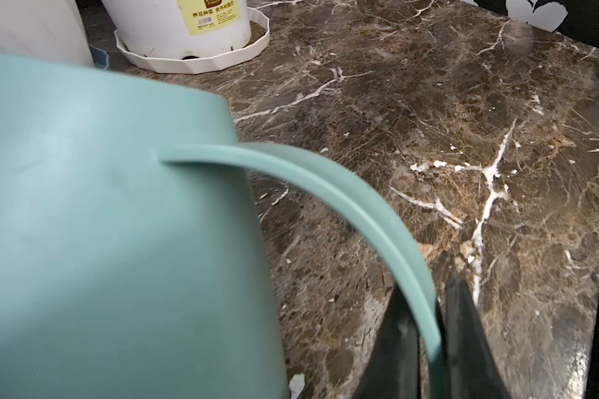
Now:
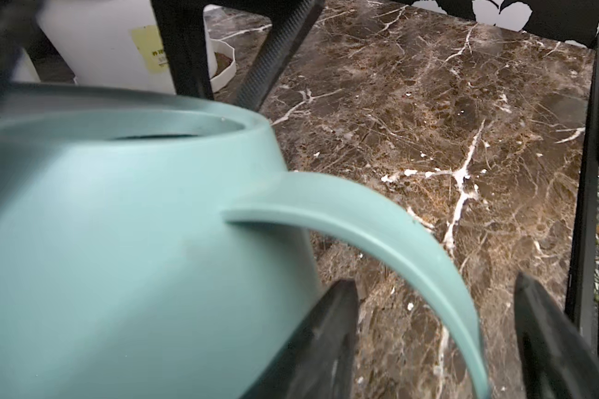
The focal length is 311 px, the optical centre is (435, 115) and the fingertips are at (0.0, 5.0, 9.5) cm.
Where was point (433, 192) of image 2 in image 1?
[462, 186]
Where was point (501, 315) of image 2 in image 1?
[529, 322]
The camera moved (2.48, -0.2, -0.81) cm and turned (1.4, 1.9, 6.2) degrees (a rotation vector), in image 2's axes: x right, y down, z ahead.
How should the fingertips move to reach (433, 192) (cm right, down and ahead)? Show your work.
Same point in image 1: (462, 186)
Lens distortion: small
With the camera's turn undone = (462, 186) rotated by (-1.4, -1.9, -6.2) degrees = (460, 191)
Parallax in x = 460 - 433 = 27 px
Pixels from centre = 460 - 435 = 25 px
Depth = (focal length × move right - pixels from centre × move ahead) / parallax = (311 × 2.48 - 25 × (-0.81)) / 27 = (771.28 - (-20.25)) / 27 = 791.53 / 27 = 29.3 cm
Right of the camera ≈ -0.2 cm
Down from the camera ≈ 6.7 cm
From the fingertips = (right, down, depth) - fingertips = (-0.2, 6.7, 29.3) - (0.0, 5.0, 9.5) = (-0.2, 1.7, 19.8) cm
Is that point where the fingertips would close? no
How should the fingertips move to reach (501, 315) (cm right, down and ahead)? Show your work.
Same point in image 1: (529, 322)
Lens distortion: small
With the camera's turn undone = (529, 322) rotated by (-1.4, -1.9, -6.2) degrees = (542, 320)
Parallax in x = 542 - 501 = 41 px
Pixels from centre = 542 - 435 = 107 px
Depth = (focal length × move right - pixels from centre × move ahead) / parallax = (311 × 2.48 - 107 × (-0.81)) / 41 = (771.28 - (-86.67)) / 41 = 857.95 / 41 = 20.9 cm
Right of the camera ≈ 4.5 cm
Down from the camera ≈ 12.6 cm
From the fingertips = (right, down, depth) - fingertips = (4.5, 12.6, 20.9) - (0.0, 5.0, 9.5) = (4.5, 7.6, 11.4) cm
Is that point where the fingertips would close? no
